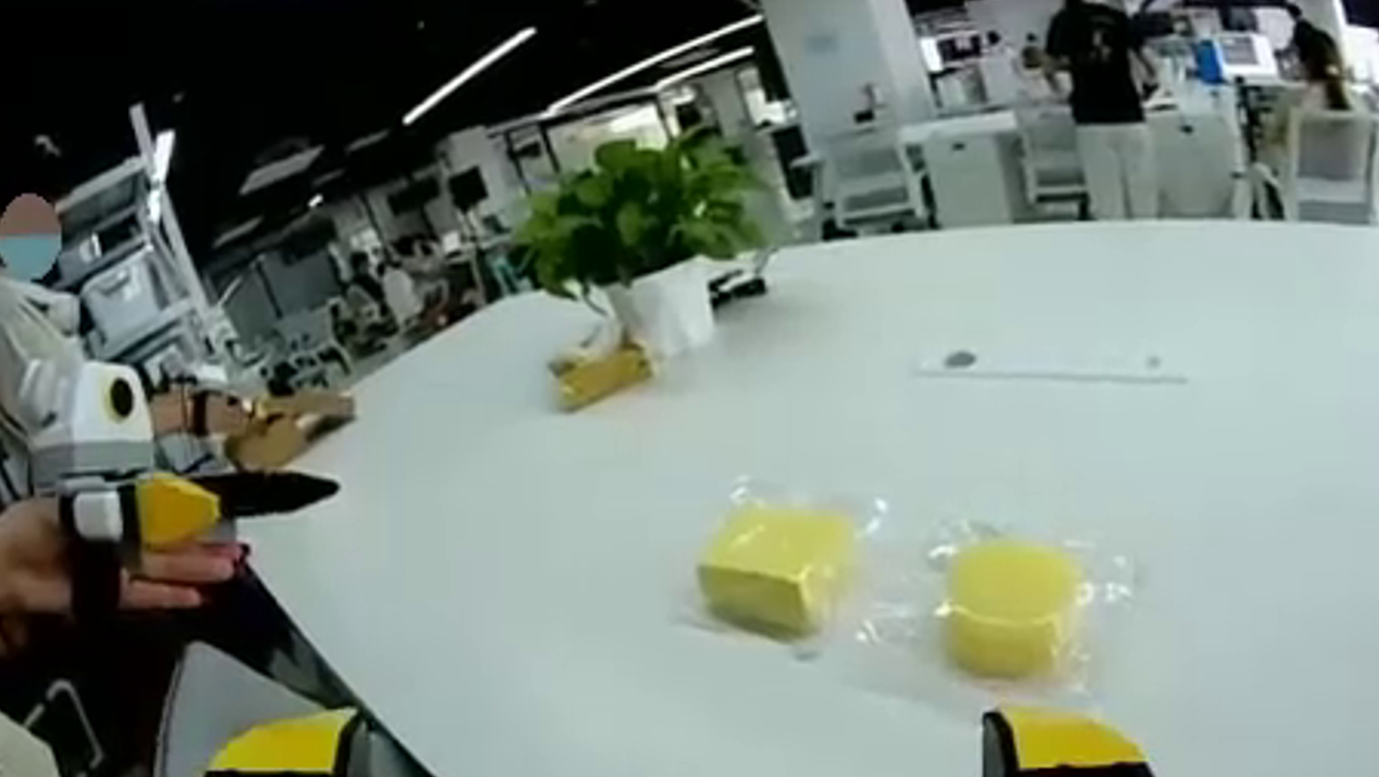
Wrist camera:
Quick one: the small yellow box seen at (775, 569) narrower than 0.04 metres? Answer yes or no.
Answer:
no
If someone dragged the potted plant seen at (631, 225) to the small yellow box seen at (775, 569), would that drag bring the object closer to the camera or farther from it?
Answer:
closer
In image coordinates, must the potted plant seen at (631, 225) move up or down to reach the small yellow box seen at (775, 569)?
Answer:
down
